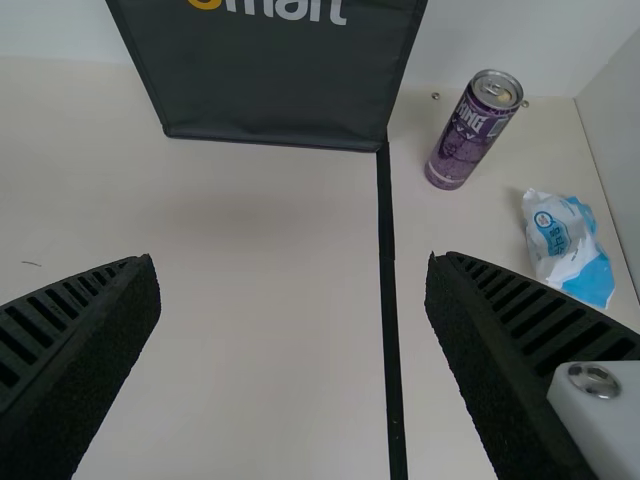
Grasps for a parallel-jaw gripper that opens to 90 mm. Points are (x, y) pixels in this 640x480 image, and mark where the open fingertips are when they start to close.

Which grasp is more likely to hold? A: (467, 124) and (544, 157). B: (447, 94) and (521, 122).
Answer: B

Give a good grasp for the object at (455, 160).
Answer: [[452, 93], [517, 127]]

